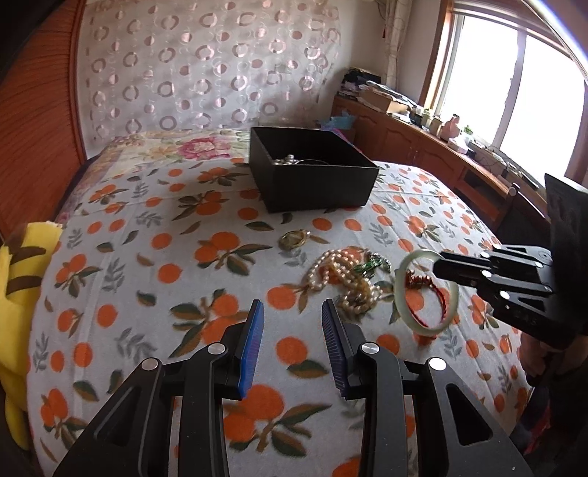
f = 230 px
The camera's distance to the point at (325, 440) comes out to 0.099 metres.
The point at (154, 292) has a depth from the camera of 0.151 metres.
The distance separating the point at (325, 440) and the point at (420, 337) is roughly 0.114 metres.
